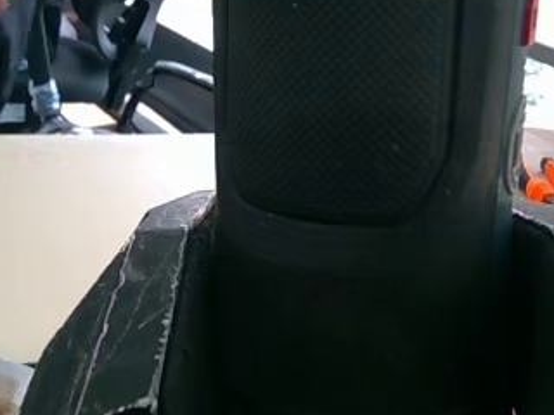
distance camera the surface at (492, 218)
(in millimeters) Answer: That's 71 mm.
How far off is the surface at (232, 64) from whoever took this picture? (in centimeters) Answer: Depth: 6.8 cm.
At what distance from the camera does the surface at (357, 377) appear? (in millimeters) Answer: About 75 mm.
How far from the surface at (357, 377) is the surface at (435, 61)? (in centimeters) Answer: That's roughly 3.5 cm.
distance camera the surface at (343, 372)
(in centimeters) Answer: It's about 7.5 cm away.
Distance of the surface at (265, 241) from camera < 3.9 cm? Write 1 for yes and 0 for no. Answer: 0
